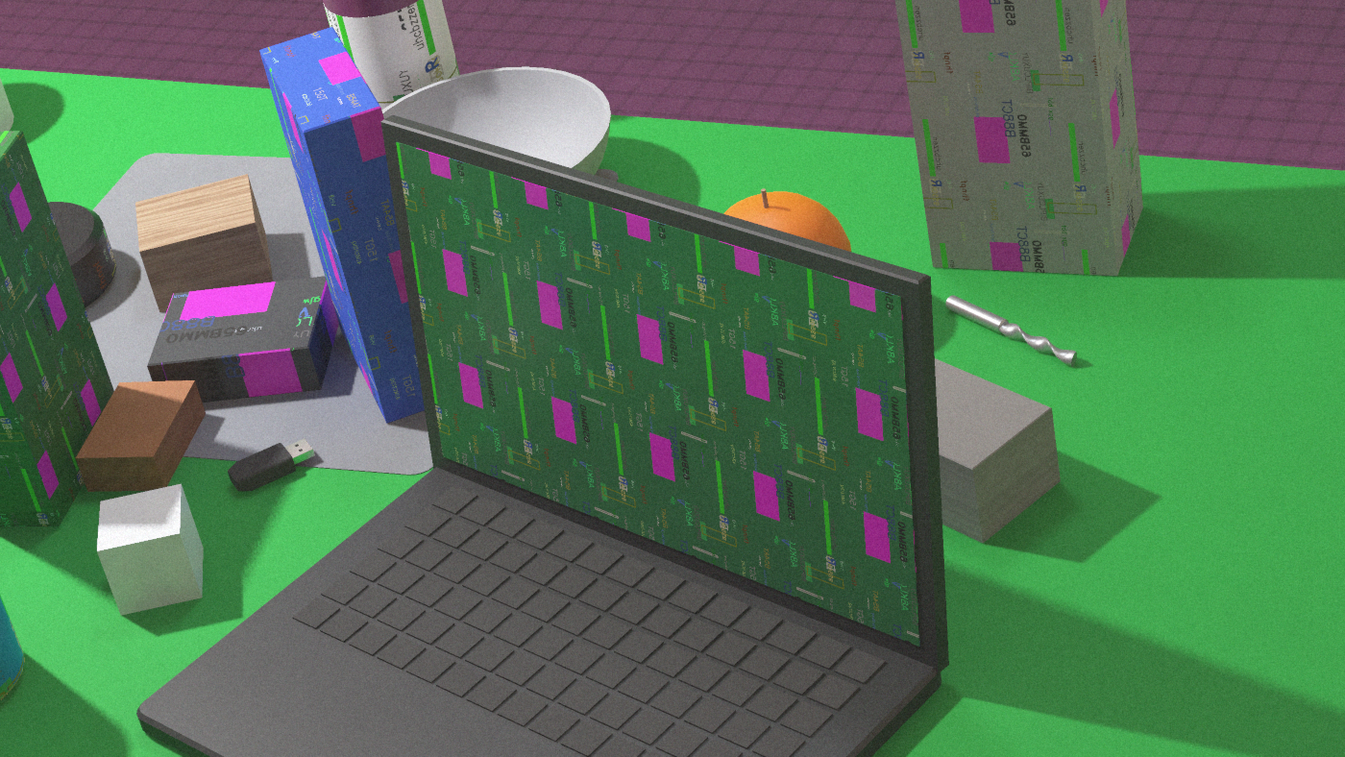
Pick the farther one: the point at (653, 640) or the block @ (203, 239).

block @ (203, 239)

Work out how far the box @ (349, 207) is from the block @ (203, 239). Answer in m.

0.2

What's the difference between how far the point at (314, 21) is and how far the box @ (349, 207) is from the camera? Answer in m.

2.3

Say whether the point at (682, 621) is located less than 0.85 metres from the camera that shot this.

No.

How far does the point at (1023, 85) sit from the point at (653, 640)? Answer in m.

0.3

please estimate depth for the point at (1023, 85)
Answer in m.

1.4

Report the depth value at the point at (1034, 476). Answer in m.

1.3

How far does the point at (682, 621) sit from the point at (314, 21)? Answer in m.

2.5

